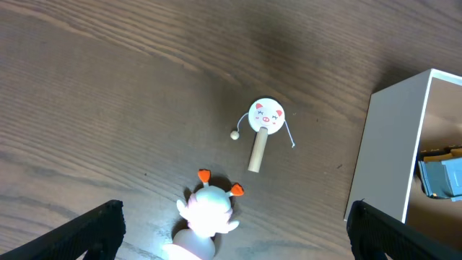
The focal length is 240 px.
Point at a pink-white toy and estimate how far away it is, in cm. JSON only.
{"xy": [207, 210], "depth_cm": 26.8}
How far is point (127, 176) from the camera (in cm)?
31.1
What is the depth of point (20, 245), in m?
0.293
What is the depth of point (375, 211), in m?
0.080
